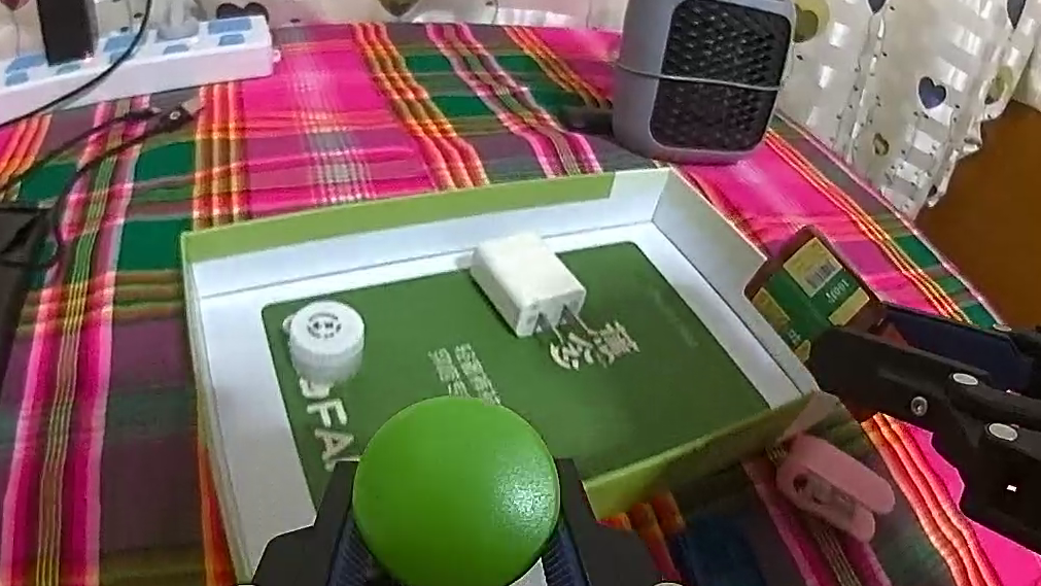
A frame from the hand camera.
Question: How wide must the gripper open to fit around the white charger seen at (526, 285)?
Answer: The real width of the white charger seen at (526, 285) is roughly 4.6 cm.

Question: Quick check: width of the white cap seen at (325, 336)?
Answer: From the image, the width of the white cap seen at (325, 336) is estimated at 2.9 cm.

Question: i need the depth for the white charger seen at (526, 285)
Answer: The depth at the white charger seen at (526, 285) is 25.0 cm.

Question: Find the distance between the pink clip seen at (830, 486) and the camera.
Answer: In this image, the depth of the pink clip seen at (830, 486) is roughly 19.4 cm.

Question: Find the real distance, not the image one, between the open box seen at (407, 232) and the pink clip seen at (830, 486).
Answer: The pink clip seen at (830, 486) lies at a distance from the open box seen at (407, 232) of about 20.1 cm.

